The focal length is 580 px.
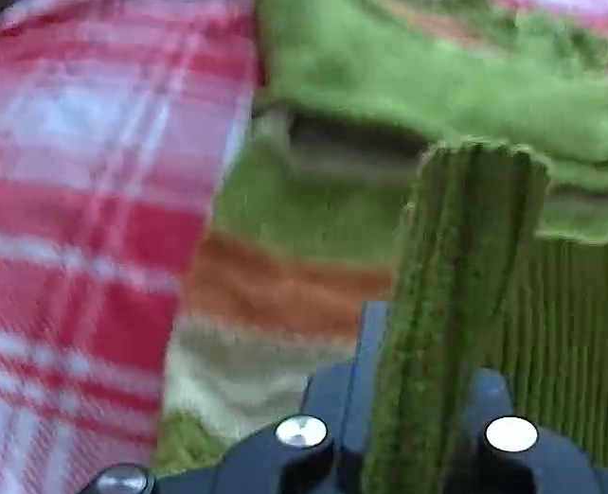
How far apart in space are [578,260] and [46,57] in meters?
0.301

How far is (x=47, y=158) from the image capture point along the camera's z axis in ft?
0.813

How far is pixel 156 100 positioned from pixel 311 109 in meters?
0.086

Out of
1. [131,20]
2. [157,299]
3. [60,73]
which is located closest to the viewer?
[157,299]

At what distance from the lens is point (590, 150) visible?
27.4 cm

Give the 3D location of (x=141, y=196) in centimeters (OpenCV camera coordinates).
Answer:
(-6.9, -2.0, 23.8)

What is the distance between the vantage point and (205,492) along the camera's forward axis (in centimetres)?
8.0

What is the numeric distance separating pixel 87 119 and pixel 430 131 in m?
0.166

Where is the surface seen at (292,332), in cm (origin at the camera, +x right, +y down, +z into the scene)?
(-0.5, 3.0, 20.0)

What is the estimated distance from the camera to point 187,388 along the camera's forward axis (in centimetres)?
18.3

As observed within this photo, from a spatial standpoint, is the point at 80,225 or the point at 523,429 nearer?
the point at 523,429

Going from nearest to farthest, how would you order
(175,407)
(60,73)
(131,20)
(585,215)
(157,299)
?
(175,407), (157,299), (585,215), (60,73), (131,20)

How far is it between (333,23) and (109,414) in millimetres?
221

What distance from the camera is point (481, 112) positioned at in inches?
11.27

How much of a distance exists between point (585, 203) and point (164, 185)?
0.644 feet

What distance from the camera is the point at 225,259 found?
0.697 ft

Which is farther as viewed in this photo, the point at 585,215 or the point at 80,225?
the point at 585,215

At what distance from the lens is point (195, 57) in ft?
1.020

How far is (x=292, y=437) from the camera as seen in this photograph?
0.276ft

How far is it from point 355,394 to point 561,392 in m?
0.074

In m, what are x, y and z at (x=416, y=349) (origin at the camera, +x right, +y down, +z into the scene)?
(0.014, 0.013, 0.073)

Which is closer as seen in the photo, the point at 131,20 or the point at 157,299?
the point at 157,299

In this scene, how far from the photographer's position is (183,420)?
176 mm
